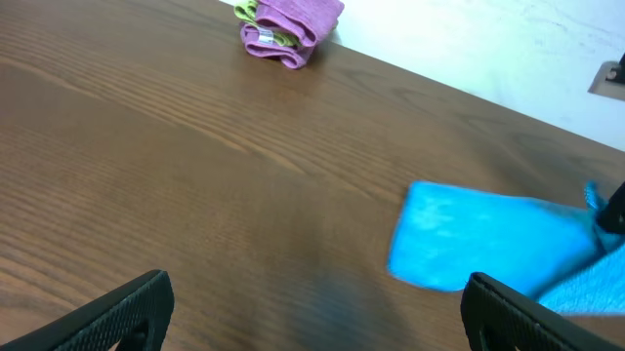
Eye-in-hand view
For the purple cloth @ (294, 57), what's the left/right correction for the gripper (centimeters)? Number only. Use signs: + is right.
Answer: -3
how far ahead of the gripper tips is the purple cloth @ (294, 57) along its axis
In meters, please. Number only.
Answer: 0.42
